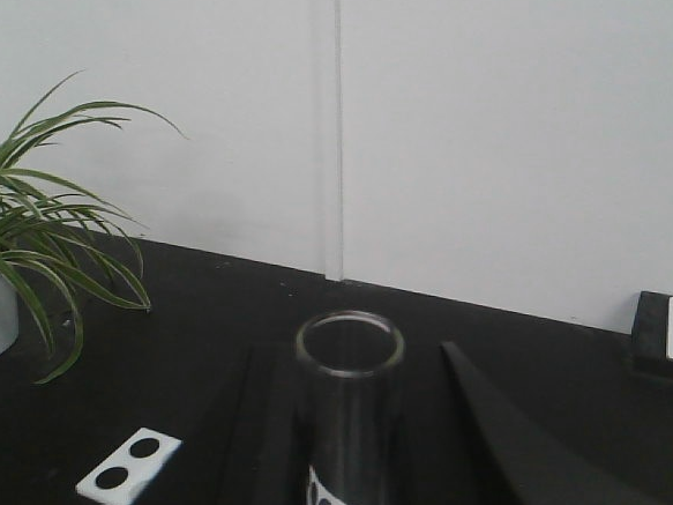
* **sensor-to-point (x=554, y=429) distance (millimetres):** 611
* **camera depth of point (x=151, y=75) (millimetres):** 934
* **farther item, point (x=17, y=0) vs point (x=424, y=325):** point (x=17, y=0)
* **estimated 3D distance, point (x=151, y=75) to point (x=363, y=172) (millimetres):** 392
